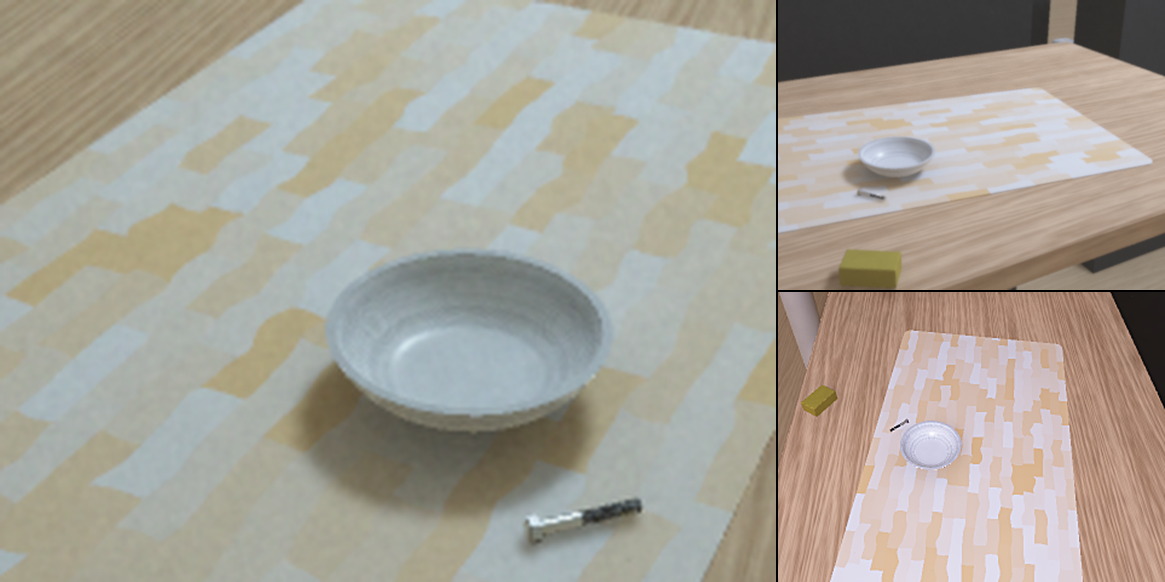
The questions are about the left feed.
The camera is separated from the bowl at 468,337 by 44.4 cm.
In this image, the depth of the bolt at 580,517 is roughly 37.6 cm.
From the surface at 284,330 to the bolt at 580,517 it is 12.4 cm.
Relative to the surface at 284,330, the surface at 652,100 is further back by 13.0 cm.
distance from the bowl at 468,337 to the surface at 93,566 is roughly 13.6 cm
The surface at 93,566 has a depth from the camera of 37.1 cm.
